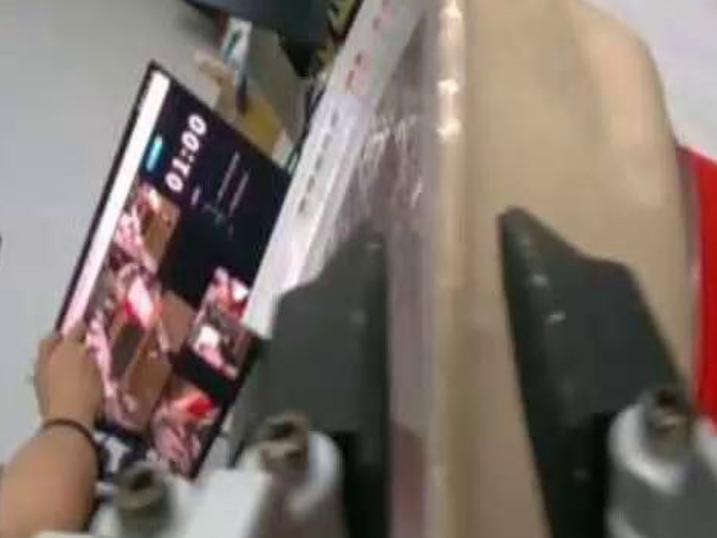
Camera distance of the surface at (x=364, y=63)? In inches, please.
Around 17.3 inches.
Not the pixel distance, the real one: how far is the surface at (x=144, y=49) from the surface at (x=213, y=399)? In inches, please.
Best guess: 156.4 inches.
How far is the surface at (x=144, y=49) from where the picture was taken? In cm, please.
Looks like 501.9 centimetres.
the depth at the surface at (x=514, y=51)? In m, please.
About 0.165 metres.
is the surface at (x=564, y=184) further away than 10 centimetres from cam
Yes
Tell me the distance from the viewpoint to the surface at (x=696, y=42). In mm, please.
I'd estimate 291 millimetres.
